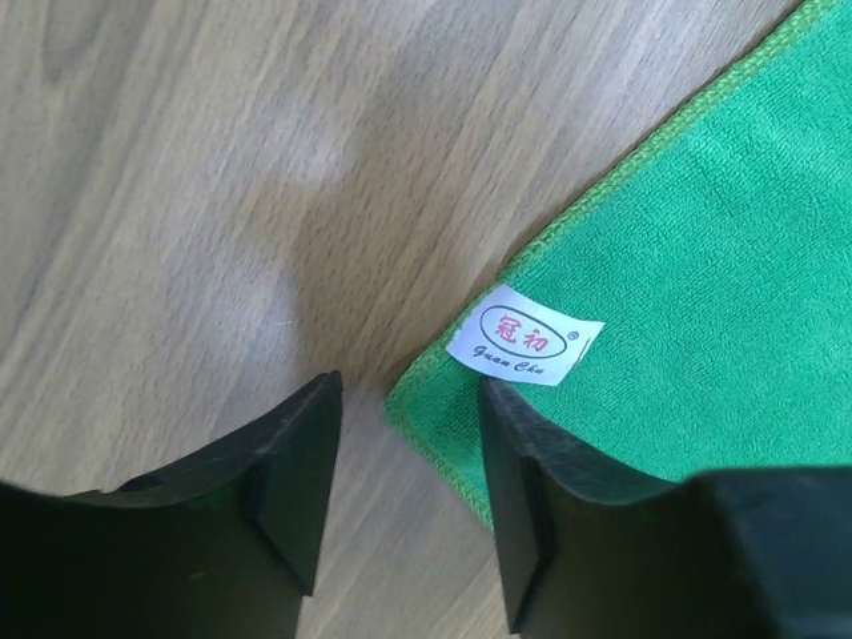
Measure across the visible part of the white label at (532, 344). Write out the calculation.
Physical size ~ 3.7 cm
Edge pixels: (464, 318), (576, 361)
Apparent size = sqrt((576 - 464)**2 + (361 - 318)**2) = 120 px
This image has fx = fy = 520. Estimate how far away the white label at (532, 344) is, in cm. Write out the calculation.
Depth = focal length * physical size / apparent size = 520 * 3.7 / 120 = 16.0 cm
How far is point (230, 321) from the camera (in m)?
0.147
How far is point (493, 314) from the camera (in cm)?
14.6
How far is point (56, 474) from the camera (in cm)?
16.0
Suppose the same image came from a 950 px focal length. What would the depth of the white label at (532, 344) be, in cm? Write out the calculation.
Depth = focal length * physical size / apparent size = 950 * 3.7 / 120 = 29.3 cm
